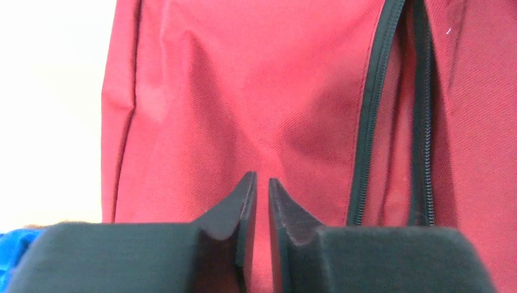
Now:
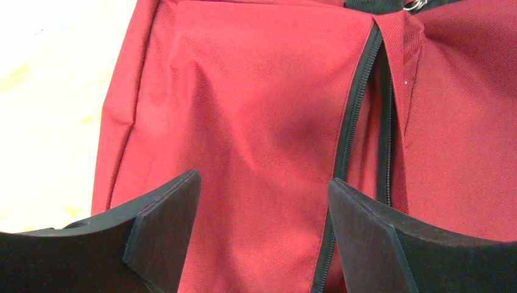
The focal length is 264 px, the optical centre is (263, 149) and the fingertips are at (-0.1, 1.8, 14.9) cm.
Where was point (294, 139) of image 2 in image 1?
[308, 114]
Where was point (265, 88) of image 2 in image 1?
[270, 55]
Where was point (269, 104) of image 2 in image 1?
[276, 74]
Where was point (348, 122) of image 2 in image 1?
[371, 89]
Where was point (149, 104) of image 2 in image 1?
[147, 85]
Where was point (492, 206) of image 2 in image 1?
out of view
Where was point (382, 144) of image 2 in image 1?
[418, 113]
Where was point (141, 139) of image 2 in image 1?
[142, 124]
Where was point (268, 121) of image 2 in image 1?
[276, 93]
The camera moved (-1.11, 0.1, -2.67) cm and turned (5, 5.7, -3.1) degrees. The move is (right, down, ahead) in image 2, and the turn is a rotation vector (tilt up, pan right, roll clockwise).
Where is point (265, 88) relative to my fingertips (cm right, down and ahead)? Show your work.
In image 1: (270, 55)
Lens distortion: small
With the camera's turn undone = (270, 55) rotated by (-5, -5.7, 3.1) degrees = (248, 80)
Shift in x = 248 - 265 = -17 px
Pixels from centre = 248 - 263 = -15 px
Depth = (focal length · move right - pixels from centre · move ahead) / shift = (264 · (-1.11) - (-15) · (-2.67)) / (-17) = (-293.04 - 40.05) / (-17) = -333.09 / (-17) = 19.6 cm
Right of the camera = (x - centre x) · depth / focal length = (265 - 263) · 19.6 / 264 = 0.1 cm
Down from the camera = (y - centre y) · depth / focal length = (88 - 149) · 19.6 / 264 = -4.5 cm
From the fingertips = (right, down, depth) - fingertips = (0.1, -4.5, 19.6) - (-0.1, 1.8, 14.9) = (0.2, -6.3, 4.7) cm
Would the fingertips close on that exact spot? no
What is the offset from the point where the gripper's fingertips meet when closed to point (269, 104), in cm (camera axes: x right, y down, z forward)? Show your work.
In image 1: (276, 74)
Lens distortion: small
With the camera's turn undone = (276, 74) rotated by (-5, -5.7, 3.1) degrees = (253, 98)
Shift in x = 253 - 269 = -16 px
Pixels from centre = 253 - 263 = -10 px
Depth = (focal length · move right - pixels from centre · move ahead) / shift = (264 · (-1.11) - (-10) · (-2.67)) / (-16) = (-293.04 - 26.7) / (-16) = -319.74 / (-16) = 20.0 cm
Right of the camera = (x - centre x) · depth / focal length = (269 - 263) · 20.0 / 264 = 0.5 cm
Down from the camera = (y - centre y) · depth / focal length = (104 - 149) · 20.0 / 264 = -3.4 cm
From the fingertips = (right, down, depth) - fingertips = (0.5, -3.4, 20.0) - (-0.1, 1.8, 14.9) = (0.6, -5.2, 5.1) cm
Would the fingertips close on that exact spot? no
